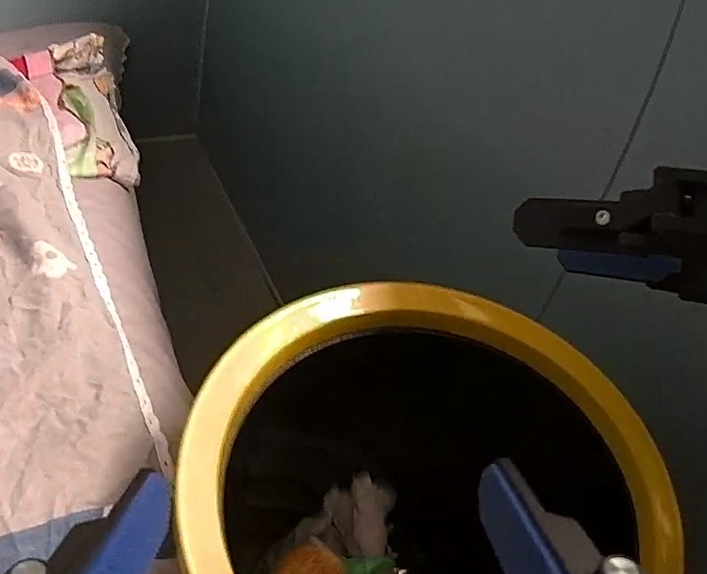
Input: need distance point [147, 42] to point [407, 17]
Measure in inches. Digits only.
Output: 47
Input: Please give distance of point [258, 149] from point [170, 146]. Measure in inches. Digits only.
Output: 25
Input: From the camera's point of view, is point [407, 17] more than 40 inches away? Reply YES or NO.
Output: NO.
Input: What's the depth of point [195, 359] in this frame? Measure in inches. Digits only.
Output: 37
Input: Need to know if point [402, 443] is further from the camera than point [258, 149]. Reply YES or NO.
Output: NO.
Input: Please report the distance between the lens and point [147, 42]. Measure in inches. Digits only.
Output: 54
Input: Give me the range from the camera to point [170, 146]. Measure in inches. Digits only.
Output: 63
Input: How much distance separates the camera from point [41, 167]? Measure in inches. Digits only.
Output: 17
